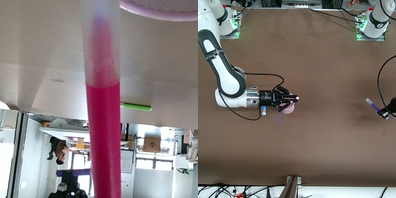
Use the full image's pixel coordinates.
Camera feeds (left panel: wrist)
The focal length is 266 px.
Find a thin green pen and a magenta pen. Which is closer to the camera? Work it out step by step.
Thin green pen: at (135, 106), depth ~ 85.3 cm
Magenta pen: at (101, 125), depth ~ 12.5 cm
Compare the depths: 12.5 < 85.3
Closer to the camera: magenta pen
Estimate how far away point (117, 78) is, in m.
0.120
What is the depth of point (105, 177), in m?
0.135
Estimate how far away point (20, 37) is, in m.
0.423
